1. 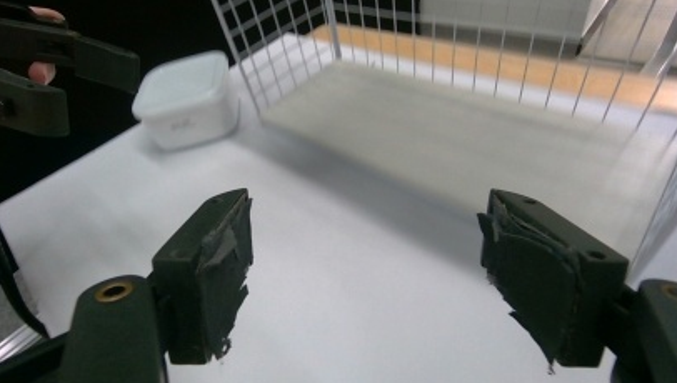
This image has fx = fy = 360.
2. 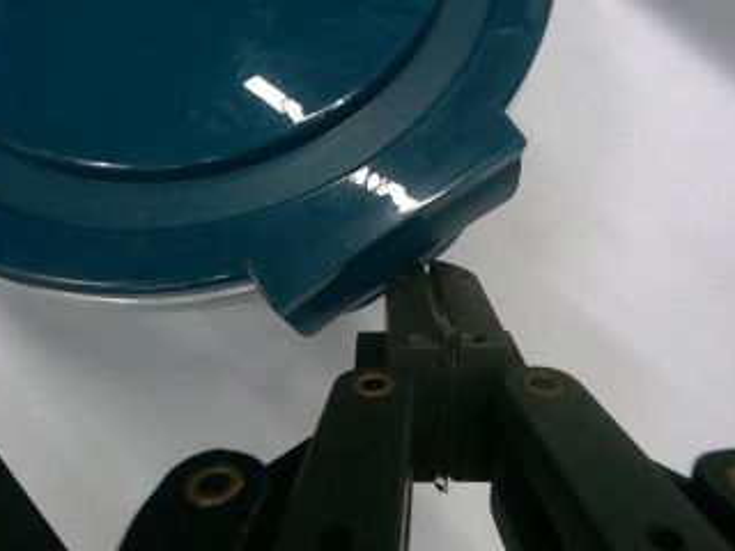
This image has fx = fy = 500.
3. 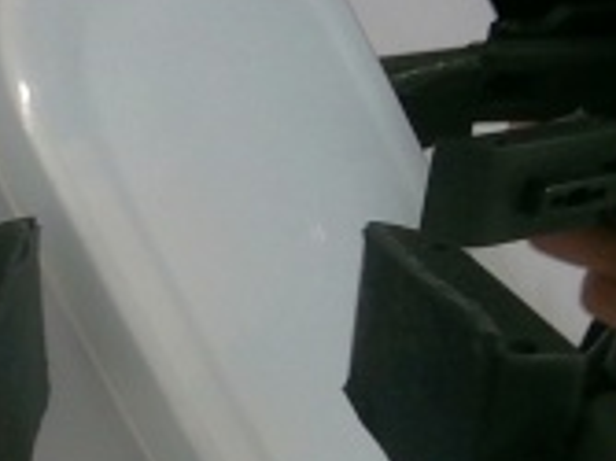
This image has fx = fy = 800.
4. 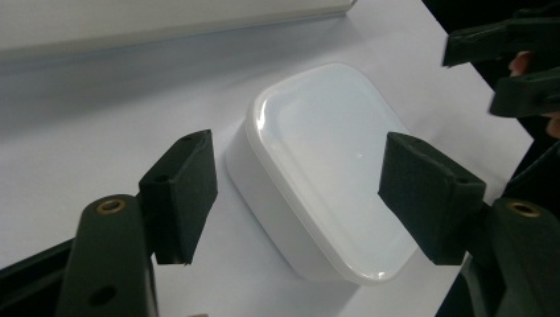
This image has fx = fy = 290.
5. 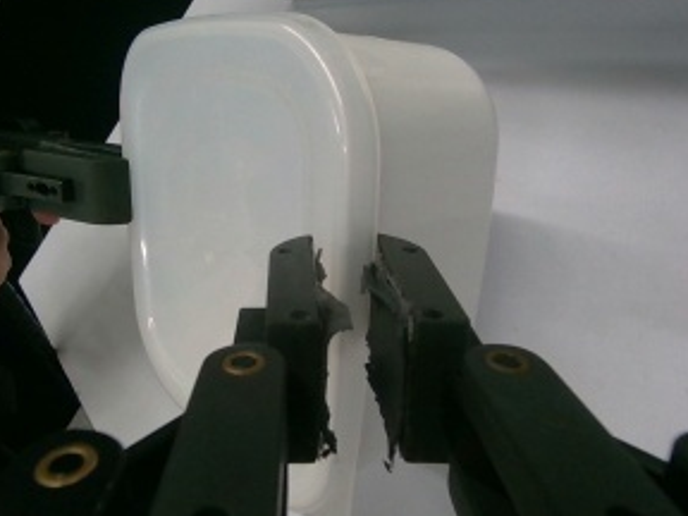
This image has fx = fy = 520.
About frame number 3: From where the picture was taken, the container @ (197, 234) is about 0.12 m away.
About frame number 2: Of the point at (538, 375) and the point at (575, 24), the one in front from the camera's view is the point at (538, 375).
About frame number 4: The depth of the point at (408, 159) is 0.09 m.
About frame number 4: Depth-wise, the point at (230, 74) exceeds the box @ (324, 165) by 0.08 m.
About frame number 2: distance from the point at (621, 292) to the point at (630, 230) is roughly 0.02 m
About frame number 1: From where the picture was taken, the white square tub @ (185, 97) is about 0.42 m away.
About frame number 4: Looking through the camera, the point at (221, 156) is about 0.20 m away.
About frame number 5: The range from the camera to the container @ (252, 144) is 0.12 m.
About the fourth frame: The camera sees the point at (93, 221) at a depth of 0.07 m.
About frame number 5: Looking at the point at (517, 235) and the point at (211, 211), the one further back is the point at (517, 235).
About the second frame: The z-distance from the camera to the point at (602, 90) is 0.17 m.
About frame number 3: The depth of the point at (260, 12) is 0.15 m.
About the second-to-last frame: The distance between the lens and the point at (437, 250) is 0.08 m.
